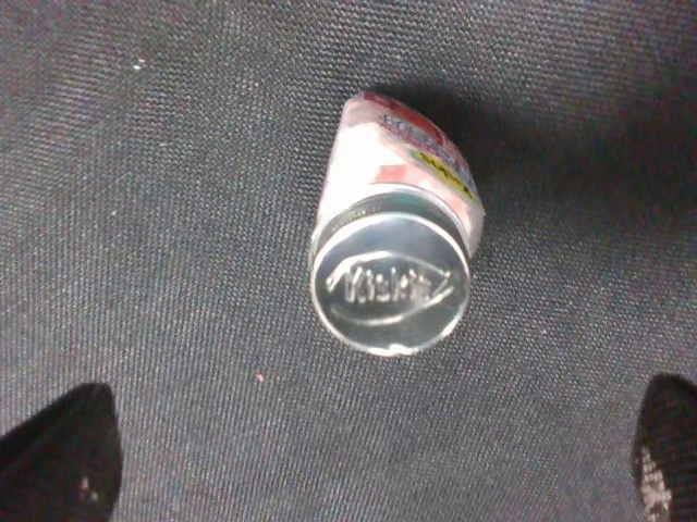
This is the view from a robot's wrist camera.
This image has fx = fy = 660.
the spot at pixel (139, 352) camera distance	25 cm
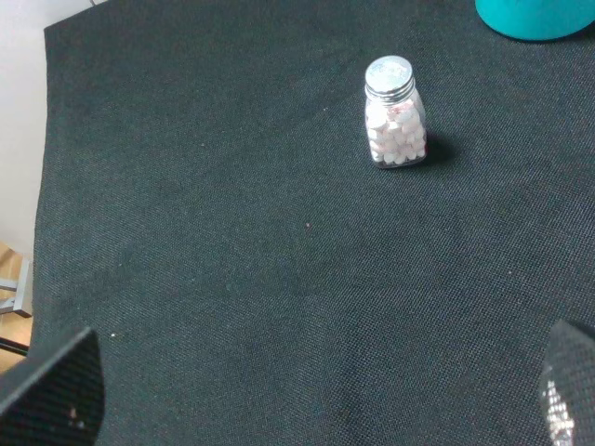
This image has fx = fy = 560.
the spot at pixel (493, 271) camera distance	38 cm
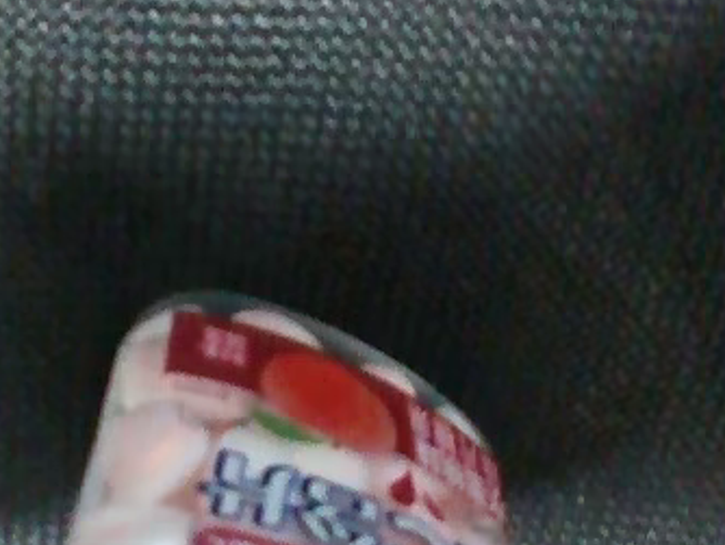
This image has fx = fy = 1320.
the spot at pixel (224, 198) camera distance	13 cm
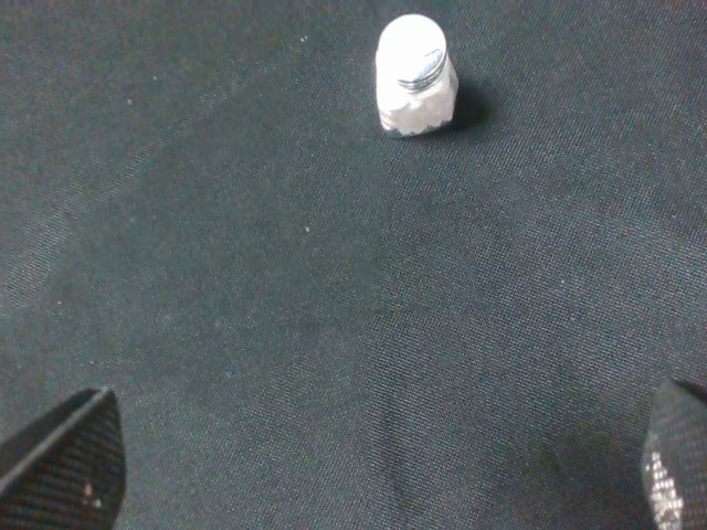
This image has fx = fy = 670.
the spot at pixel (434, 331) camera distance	38 cm
